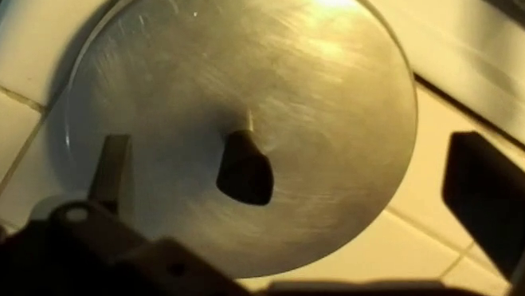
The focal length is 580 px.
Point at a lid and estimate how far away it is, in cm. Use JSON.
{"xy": [240, 63], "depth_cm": 24.0}
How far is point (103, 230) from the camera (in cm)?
11.0
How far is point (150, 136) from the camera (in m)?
0.25
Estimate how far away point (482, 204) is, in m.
0.14
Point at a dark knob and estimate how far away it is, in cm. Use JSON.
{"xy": [244, 175], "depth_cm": 22.0}
